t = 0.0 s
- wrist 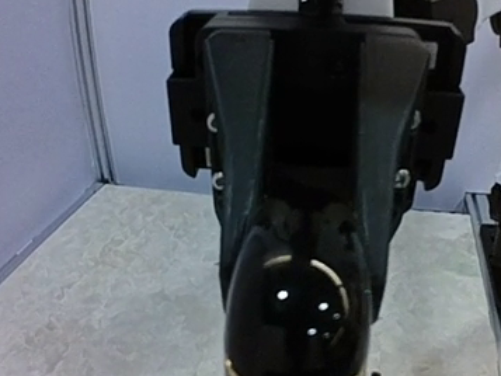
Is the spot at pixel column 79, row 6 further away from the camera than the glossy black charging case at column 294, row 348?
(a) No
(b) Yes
(b) Yes
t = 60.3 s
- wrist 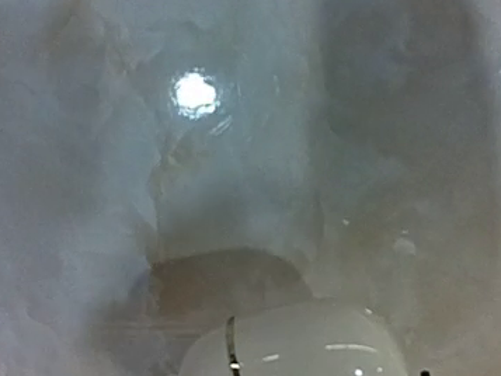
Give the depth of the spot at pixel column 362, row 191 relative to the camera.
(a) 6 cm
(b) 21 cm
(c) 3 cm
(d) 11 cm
(d) 11 cm
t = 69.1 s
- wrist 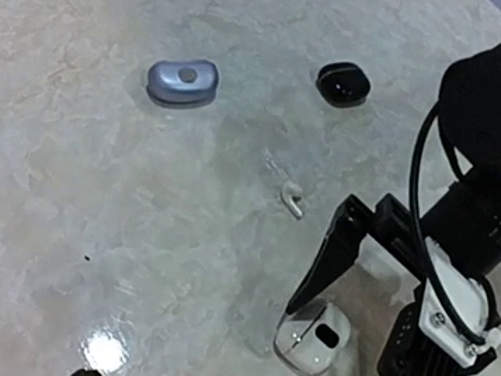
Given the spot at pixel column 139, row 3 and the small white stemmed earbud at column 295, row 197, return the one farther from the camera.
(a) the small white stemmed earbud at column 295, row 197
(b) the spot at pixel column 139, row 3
(b) the spot at pixel column 139, row 3
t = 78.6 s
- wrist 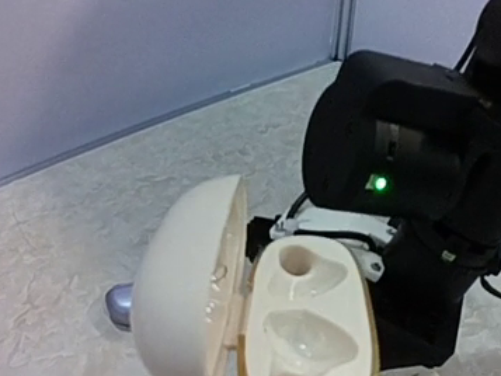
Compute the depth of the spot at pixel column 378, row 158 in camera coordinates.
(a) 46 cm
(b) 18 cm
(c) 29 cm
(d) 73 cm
(b) 18 cm
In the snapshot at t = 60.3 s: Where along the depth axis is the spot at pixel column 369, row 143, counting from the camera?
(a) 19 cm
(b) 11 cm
(b) 11 cm
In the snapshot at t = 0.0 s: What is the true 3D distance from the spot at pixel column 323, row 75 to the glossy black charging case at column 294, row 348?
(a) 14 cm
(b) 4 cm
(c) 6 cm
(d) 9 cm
(d) 9 cm
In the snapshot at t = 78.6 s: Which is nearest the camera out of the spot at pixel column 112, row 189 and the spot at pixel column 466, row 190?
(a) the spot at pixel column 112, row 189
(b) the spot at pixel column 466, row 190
(b) the spot at pixel column 466, row 190
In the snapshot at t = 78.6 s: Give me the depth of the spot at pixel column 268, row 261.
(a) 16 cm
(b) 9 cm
(b) 9 cm
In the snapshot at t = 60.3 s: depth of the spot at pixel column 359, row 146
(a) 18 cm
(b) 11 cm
(b) 11 cm
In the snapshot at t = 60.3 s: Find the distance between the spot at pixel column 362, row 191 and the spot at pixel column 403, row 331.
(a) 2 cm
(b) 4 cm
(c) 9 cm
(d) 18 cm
(b) 4 cm
